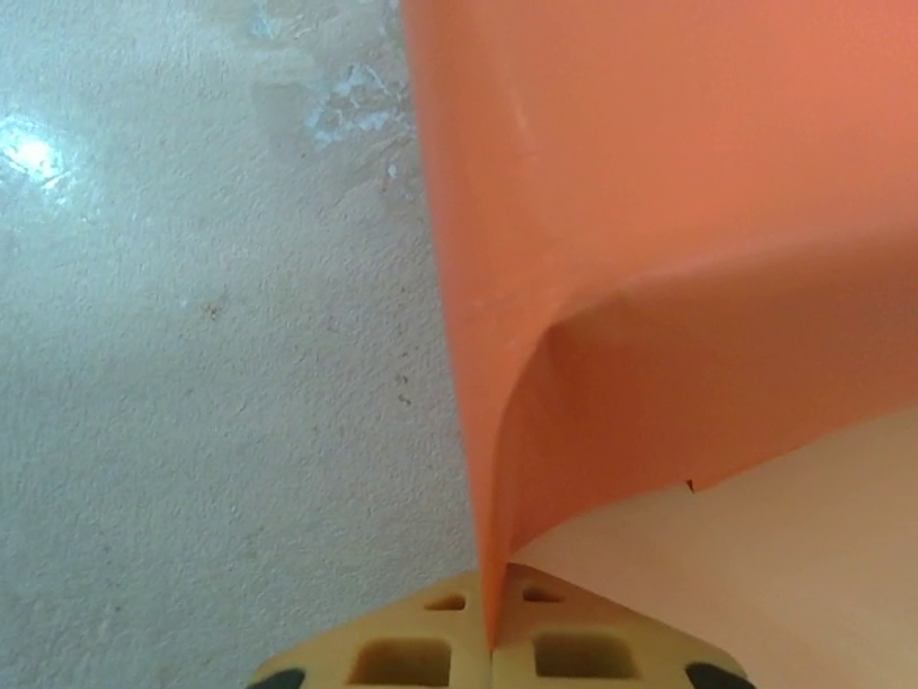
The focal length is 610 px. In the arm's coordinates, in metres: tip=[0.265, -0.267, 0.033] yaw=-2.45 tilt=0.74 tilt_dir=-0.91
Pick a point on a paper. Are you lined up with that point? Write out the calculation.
Paper: at (699, 236)
Spot straight below the gripper: (490, 590)
Gap right in the image ~ 0.040 m
Gap up in the image ~ 0.066 m
Image right, in the arm's axes = (cos(yaw), sin(yaw)) = (cos(-2.45), sin(-2.45)) = (-0.770, -0.638)
Image up, in the arm's axes = (-sin(yaw), cos(yaw)) = (0.638, -0.770)
Move = gap right * image right + gap up * image up = 0.040 * (-0.770, -0.638) + 0.066 * (0.638, -0.770) = (0.011, -0.076) m
Target = tip + move = (0.265, -0.267) + (0.011, -0.076) = (0.276, -0.343) m
Length of the move = sqrt(0.011**2 + (-0.076)**2) = 0.077 m
Lined up (within 0.02 m)? 0.077 >= 0.02, so no
